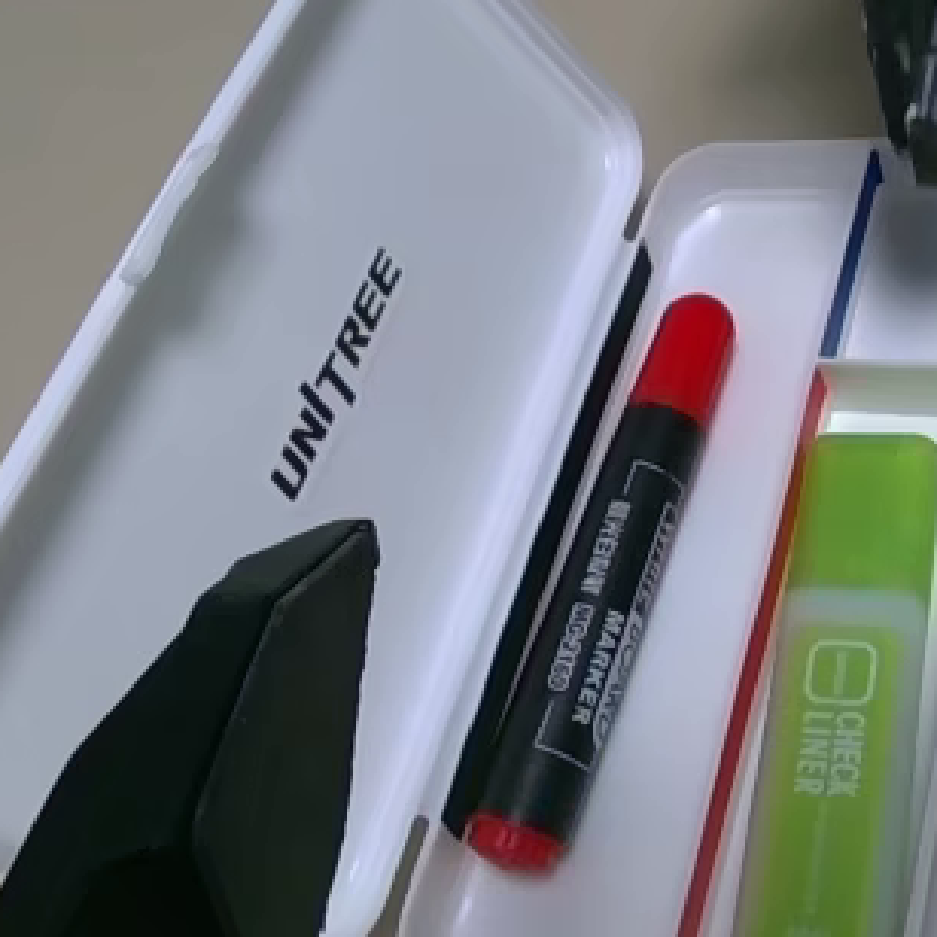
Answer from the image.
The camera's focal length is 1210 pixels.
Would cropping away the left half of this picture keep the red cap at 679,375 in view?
Yes
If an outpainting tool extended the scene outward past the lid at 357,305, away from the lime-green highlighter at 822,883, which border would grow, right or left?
Left
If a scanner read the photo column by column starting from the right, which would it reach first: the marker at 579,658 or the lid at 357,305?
The marker
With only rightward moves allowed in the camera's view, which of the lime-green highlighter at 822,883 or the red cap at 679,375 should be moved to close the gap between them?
The red cap
